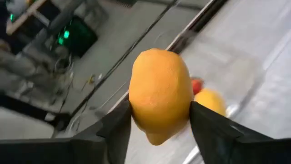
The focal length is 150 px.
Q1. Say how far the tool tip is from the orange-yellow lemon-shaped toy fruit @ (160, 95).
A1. approx 2.0 centimeters

